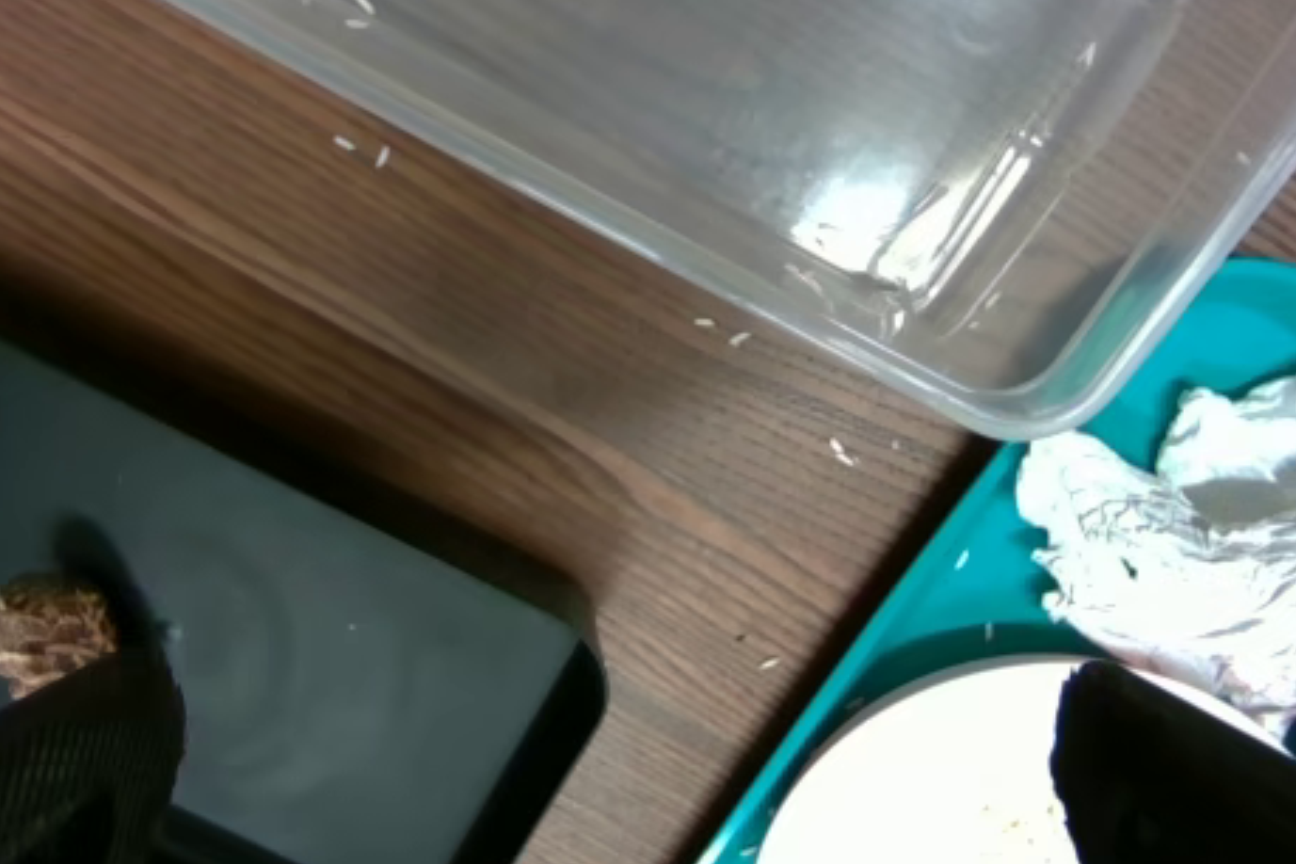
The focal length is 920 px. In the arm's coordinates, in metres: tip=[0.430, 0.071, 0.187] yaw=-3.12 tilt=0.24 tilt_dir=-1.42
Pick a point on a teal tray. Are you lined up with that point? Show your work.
Teal tray: pixel (1274, 317)
Spot straight below the gripper: (638, 348)
Offset right in the picture ≈ 0.185 m
Offset up in the picture ≈ 0.014 m
Picture right, in the arm's axes = (cos(yaw), sin(yaw)) = (cos(-3.12), sin(-3.12)) = (-1.000, -0.022)
Picture up, in the arm's axes = (-sin(yaw), cos(yaw)) = (0.022, -1.000)
Move = offset right × picture right + offset up × picture up = 0.185 × (-1.000, -0.022) + 0.014 × (0.022, -1.000) = (-0.185, -0.018) m
New position = tip + move = (0.430, 0.071) + (-0.185, -0.018) = (0.245, 0.053) m
Distance to move = √((-0.185)² + (-0.018)²) = 0.186 m
Lined up (within 0.02 m)? 0.186 ≥ 0.02, so no
